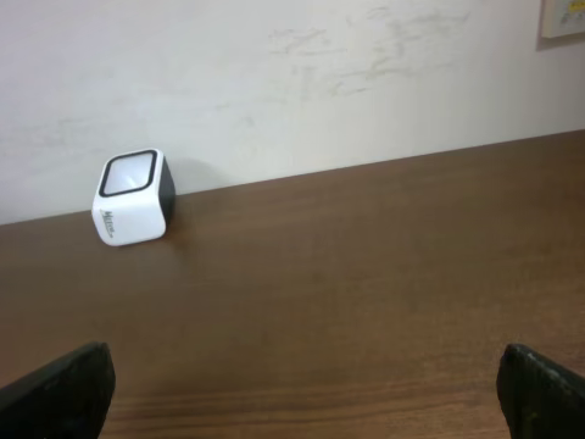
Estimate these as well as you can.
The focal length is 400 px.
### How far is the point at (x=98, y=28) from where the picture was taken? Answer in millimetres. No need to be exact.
Around 539 millimeters.

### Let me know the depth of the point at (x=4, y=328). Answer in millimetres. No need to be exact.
I'd say 429 millimeters.

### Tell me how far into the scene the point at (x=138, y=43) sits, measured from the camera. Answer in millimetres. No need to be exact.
Depth: 547 millimeters.

